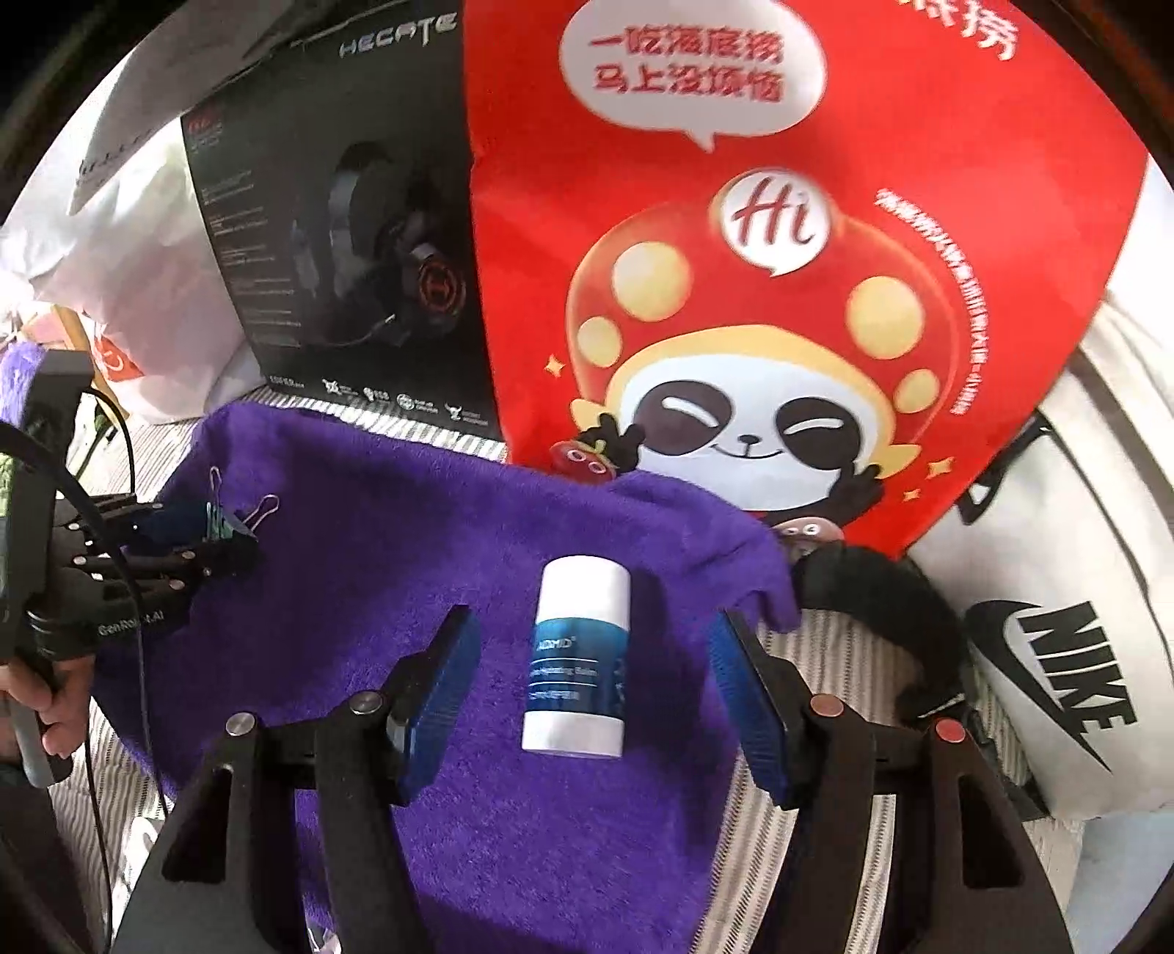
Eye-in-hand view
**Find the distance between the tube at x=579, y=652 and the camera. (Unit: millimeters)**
It's roughly 149 millimeters from the lens.

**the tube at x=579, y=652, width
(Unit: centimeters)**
Best guess: 3.4 centimeters.

